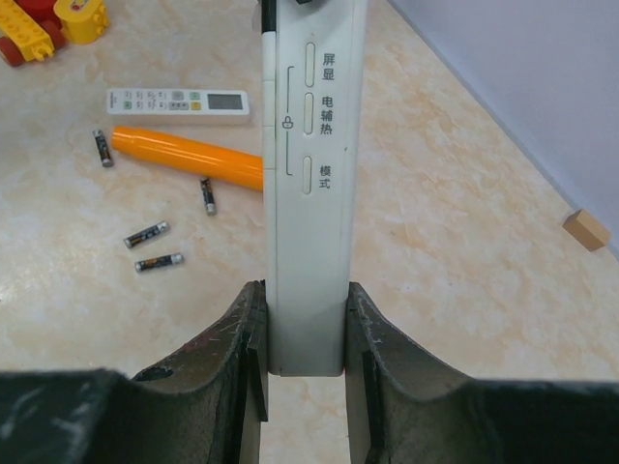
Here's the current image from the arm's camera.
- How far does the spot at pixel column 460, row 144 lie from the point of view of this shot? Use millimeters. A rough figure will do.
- Depth: 569mm.
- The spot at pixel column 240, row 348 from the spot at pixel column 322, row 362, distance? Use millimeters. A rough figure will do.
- It's about 46mm.
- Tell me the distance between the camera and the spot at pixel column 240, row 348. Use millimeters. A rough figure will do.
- Its depth is about 89mm.
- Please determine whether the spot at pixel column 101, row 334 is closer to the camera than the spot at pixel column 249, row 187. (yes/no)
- Yes.
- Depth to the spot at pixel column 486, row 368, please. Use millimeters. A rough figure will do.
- Approximately 442mm.
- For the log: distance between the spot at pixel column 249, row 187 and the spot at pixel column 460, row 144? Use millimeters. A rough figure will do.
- approx 308mm
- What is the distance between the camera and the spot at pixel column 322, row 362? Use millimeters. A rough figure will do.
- 128mm, roughly.
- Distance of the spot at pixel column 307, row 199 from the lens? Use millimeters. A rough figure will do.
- Around 112mm.
